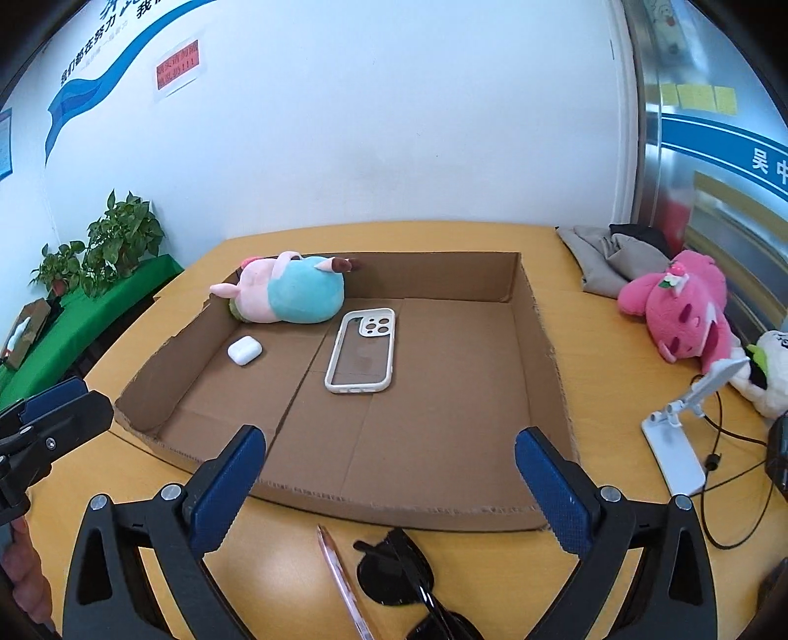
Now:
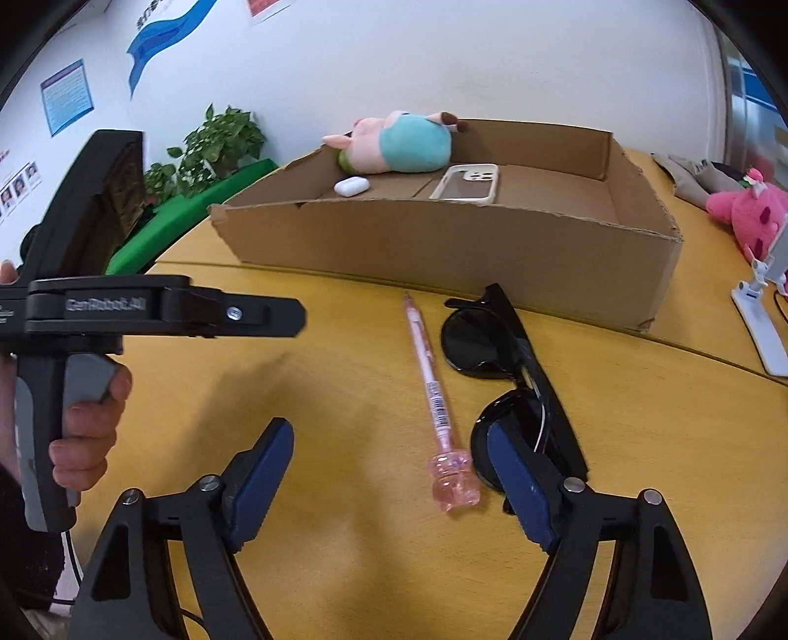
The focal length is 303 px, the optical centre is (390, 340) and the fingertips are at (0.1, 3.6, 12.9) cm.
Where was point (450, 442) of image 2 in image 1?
out of view
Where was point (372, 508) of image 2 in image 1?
out of view
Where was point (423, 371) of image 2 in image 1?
[350, 611]
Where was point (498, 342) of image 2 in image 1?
[408, 580]
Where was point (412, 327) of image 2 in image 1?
[333, 570]
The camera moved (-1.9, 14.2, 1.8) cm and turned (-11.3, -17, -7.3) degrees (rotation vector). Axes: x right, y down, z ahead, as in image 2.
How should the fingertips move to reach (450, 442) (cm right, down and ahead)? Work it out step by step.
Same point in image 1: out of view, so can't triangulate
Estimated depth ≈ 14.2 cm
Right of the camera ≈ 3.0 cm
Down from the camera ≈ 5.1 cm
From the fingertips = (right, down, depth) - fingertips = (3.0, 5.1, 14.2) - (0.1, 3.6, 12.9) = (2.9, 1.5, 1.3) cm
Between the fingers? maybe
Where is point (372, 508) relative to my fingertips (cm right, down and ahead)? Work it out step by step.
Same point in image 1: out of view, so can't triangulate
Estimated depth ≈ 13.6 cm
Right of the camera ≈ -0.9 cm
Down from the camera ≈ 8.5 cm
From the fingertips = (right, down, depth) - fingertips = (-0.9, 8.5, 13.6) - (0.1, 3.6, 12.9) = (-1.0, 4.9, 0.7) cm
Between the fingers? no
